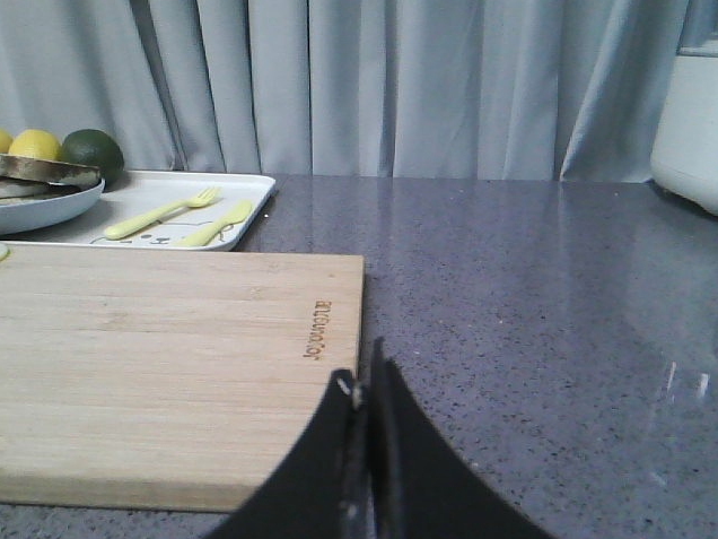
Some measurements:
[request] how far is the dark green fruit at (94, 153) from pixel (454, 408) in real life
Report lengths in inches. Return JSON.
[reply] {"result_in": 20.6}
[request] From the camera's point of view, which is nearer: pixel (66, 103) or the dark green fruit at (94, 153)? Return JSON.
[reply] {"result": "dark green fruit at (94, 153)"}
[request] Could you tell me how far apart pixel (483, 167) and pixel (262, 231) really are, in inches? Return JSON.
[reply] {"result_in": 13.9}
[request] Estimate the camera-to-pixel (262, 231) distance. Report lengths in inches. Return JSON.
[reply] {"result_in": 21.2}
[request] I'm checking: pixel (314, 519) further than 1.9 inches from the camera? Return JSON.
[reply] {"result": true}
